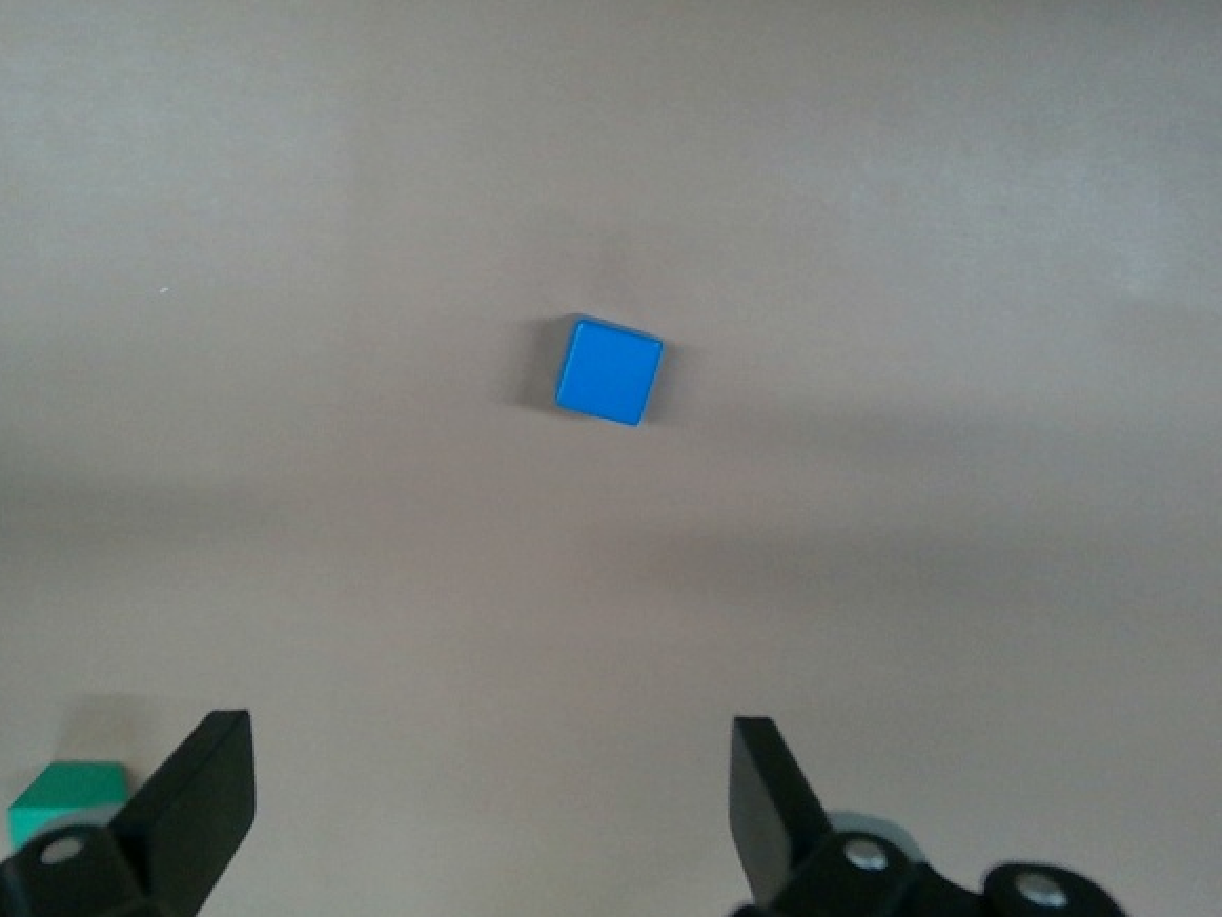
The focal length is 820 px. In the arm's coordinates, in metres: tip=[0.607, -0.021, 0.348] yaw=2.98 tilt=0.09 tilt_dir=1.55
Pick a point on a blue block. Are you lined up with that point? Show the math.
Blue block: pixel (613, 362)
Spot straight below the gripper: (523, 421)
Gap right in the picture ~ 0.051 m
Gap up in the picture ~ 0.042 m
Picture right, in the arm's axes = (cos(yaw), sin(yaw)) = (cos(2.98), sin(2.98)) = (-0.987, 0.161)
Picture up, in the arm's axes = (-sin(yaw), cos(yaw)) = (-0.161, -0.987)
Move = gap right * picture right + gap up * picture up = 0.051 * (-0.987, 0.161) + 0.042 * (-0.161, -0.987) = (-0.057, -0.033) m
New position = tip + move = (0.607, -0.021) + (-0.057, -0.033) = (0.550, -0.054) m
Length of the move = sqrt((-0.057)**2 + (-0.033)**2) = 0.066 m
Lined up (within 0.02 m)? 0.066 >= 0.02, so no
